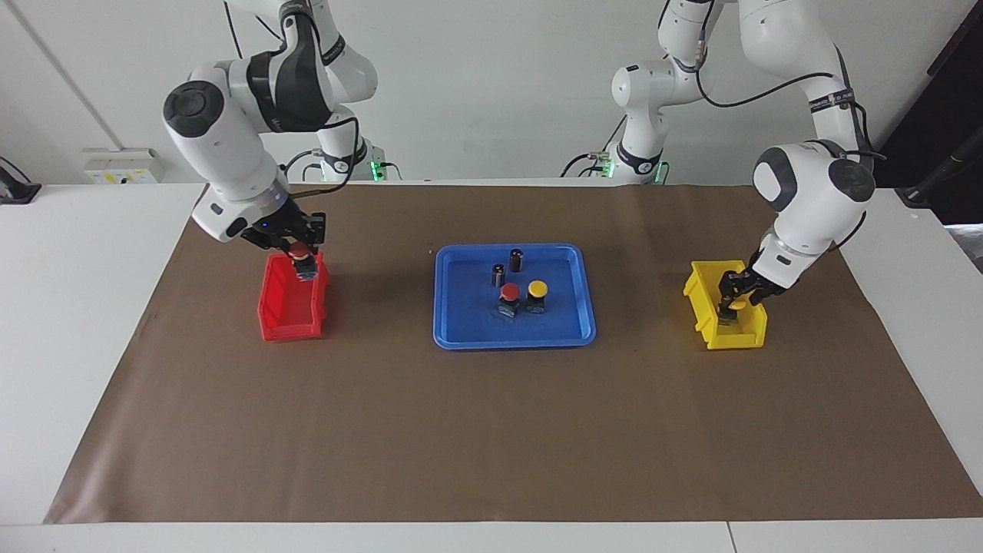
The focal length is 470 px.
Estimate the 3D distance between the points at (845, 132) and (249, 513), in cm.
116.1
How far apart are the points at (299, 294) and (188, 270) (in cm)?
27.4
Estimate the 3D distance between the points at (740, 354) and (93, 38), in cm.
206.7
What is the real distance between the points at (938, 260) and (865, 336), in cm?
35.4
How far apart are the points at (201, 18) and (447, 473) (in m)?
1.55
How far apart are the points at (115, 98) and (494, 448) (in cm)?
183.8
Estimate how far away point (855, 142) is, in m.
0.75
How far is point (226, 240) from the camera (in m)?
0.64
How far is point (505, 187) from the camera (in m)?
1.25
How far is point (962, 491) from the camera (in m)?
0.83
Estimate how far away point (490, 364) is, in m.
0.95
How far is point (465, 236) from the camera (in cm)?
114.1
